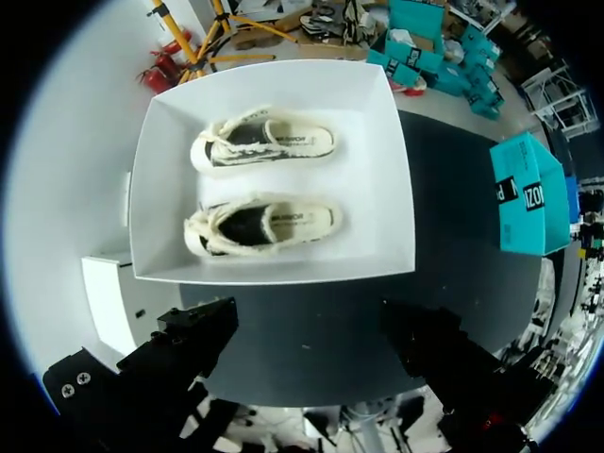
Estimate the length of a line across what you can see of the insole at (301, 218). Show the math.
True size ~ 5.7 cm
Edges: (301, 203), (301, 240)
Size in pixels = 240 - 203 = 37 px
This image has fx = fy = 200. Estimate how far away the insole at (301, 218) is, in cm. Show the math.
Depth = focal length * true size / size in pixels = 200 * 5.7 / 37 = 30.8 cm
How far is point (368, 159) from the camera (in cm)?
33.7
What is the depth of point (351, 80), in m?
0.24
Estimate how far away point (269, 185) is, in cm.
33.9
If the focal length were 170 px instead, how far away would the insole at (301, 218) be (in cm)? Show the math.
Depth = focal length * true size / size in pixels = 170 * 5.7 / 37 = 26.2 cm
